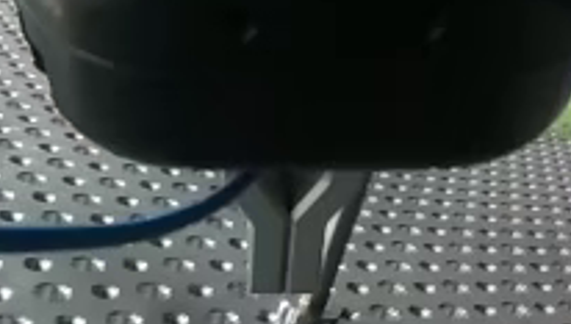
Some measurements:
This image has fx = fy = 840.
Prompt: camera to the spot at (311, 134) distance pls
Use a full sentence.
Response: The range from the camera to the spot at (311, 134) is 3.7 in.

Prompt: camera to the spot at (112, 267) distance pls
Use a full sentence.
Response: The range from the camera to the spot at (112, 267) is 9.0 in.

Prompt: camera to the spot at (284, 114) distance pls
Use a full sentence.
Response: The range from the camera to the spot at (284, 114) is 3.6 in.

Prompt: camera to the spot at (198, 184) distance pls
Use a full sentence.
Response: The range from the camera to the spot at (198, 184) is 12.2 in.

